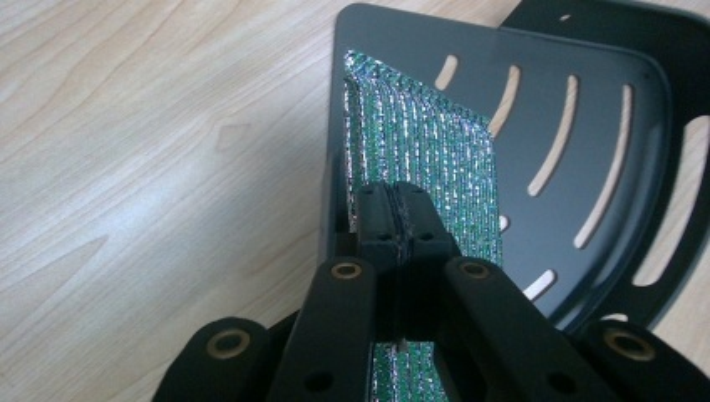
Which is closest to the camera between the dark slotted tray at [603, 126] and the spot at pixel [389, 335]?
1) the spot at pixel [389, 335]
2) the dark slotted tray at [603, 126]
1
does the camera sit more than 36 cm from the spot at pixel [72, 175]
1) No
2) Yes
1
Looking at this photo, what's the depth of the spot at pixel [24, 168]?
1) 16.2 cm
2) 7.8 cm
1
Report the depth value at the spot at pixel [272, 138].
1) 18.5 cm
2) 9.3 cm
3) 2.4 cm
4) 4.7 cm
1
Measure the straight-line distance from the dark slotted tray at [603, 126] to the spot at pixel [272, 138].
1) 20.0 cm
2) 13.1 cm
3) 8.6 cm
1
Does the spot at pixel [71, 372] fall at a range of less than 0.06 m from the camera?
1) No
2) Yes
1
